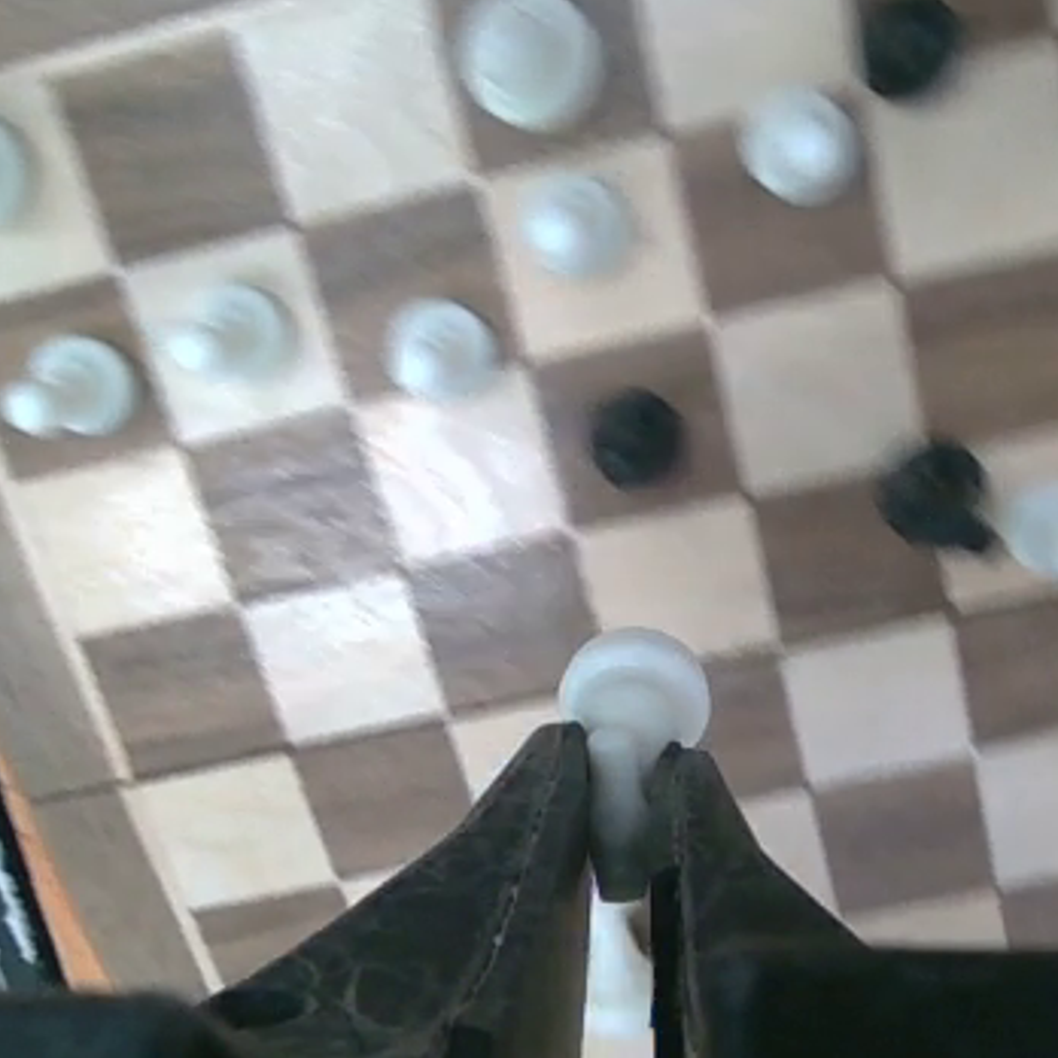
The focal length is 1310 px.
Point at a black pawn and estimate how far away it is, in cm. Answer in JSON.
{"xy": [916, 28], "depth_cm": 19.1}
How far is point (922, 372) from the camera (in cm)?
21.4
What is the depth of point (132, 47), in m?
0.199
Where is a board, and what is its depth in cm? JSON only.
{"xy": [272, 591], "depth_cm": 23.0}
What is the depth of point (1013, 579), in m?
0.226
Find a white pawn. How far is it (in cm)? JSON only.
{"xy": [74, 399], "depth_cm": 21.2}
